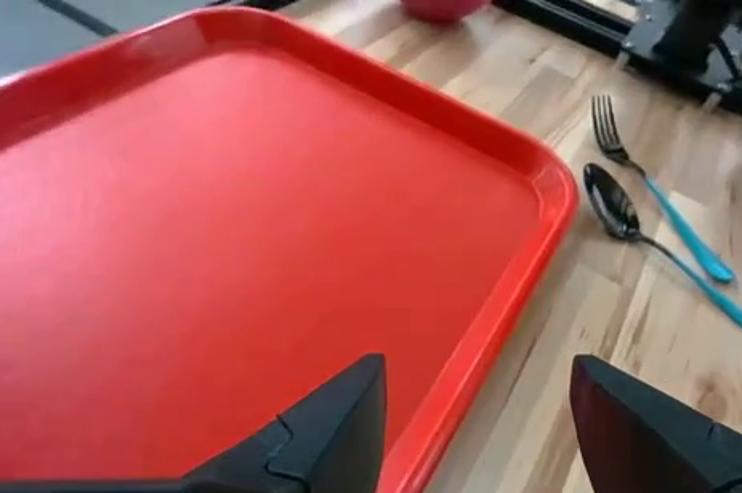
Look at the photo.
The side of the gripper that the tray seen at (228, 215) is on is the left.
